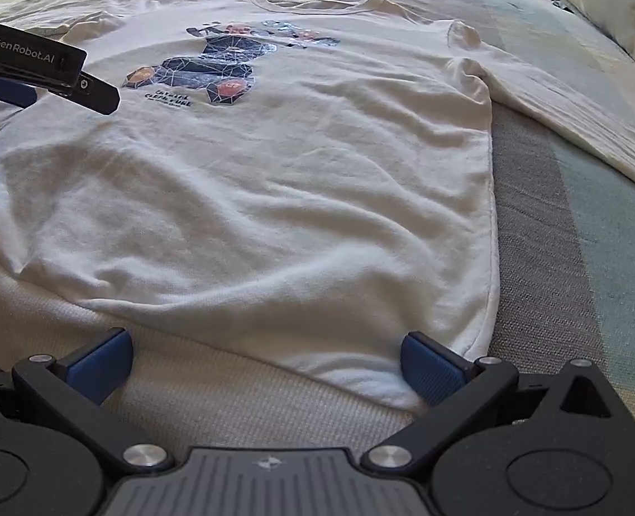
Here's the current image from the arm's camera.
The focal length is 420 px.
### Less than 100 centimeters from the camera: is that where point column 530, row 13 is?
yep

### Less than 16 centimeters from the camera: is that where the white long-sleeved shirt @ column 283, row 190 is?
nope

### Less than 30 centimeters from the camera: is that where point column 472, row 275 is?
yep

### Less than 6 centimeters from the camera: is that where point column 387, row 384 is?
nope

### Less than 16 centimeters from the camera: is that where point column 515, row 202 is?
nope

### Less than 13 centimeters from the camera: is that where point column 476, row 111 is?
nope

